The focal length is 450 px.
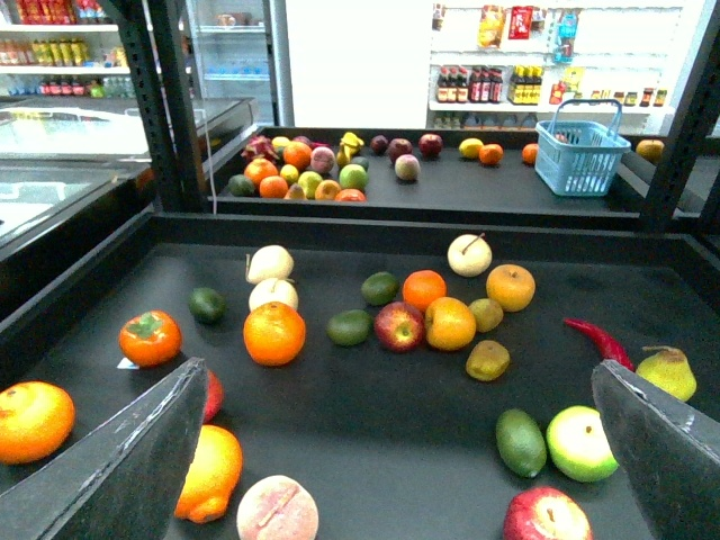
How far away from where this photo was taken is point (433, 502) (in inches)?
20.37

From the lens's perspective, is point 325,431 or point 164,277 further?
point 164,277

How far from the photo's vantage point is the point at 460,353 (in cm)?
73.0

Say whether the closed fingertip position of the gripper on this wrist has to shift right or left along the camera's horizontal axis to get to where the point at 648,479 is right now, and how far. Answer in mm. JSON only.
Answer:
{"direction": "right", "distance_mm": 48}

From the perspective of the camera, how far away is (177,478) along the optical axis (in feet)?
0.286

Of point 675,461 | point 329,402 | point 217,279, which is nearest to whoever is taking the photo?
point 675,461

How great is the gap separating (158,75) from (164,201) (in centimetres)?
27.5

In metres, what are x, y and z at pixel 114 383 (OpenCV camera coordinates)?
(-0.376, 0.165, 0.680)

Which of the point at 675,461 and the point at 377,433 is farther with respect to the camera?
the point at 377,433

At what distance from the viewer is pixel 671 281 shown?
909 millimetres

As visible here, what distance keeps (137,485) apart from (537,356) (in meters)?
0.731

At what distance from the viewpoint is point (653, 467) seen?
0.084 metres

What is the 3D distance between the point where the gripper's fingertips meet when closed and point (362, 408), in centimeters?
56.2

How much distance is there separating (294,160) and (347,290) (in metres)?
0.830

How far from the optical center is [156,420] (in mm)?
79

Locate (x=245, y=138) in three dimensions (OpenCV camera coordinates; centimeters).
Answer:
(-44.1, -52.7, 172.6)

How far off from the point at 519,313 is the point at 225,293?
56.2 cm

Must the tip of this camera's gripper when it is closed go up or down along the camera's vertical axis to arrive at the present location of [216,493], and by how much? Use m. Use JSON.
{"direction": "down", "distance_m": 0.213}

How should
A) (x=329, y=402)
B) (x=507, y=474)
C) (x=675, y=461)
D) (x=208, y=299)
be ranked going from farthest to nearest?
(x=208, y=299) → (x=329, y=402) → (x=507, y=474) → (x=675, y=461)

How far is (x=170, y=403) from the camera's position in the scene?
0.273ft

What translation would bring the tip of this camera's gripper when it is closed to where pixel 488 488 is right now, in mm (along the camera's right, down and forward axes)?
(145, 231, 429)

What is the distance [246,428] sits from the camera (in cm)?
61.0

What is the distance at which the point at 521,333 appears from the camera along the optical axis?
0.774 m

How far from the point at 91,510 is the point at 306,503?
17.52 inches

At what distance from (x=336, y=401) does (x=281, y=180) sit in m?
0.887

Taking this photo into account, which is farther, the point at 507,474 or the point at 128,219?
the point at 128,219

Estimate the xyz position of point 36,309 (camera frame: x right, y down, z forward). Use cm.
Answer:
(-52.5, 5.6, 71.9)
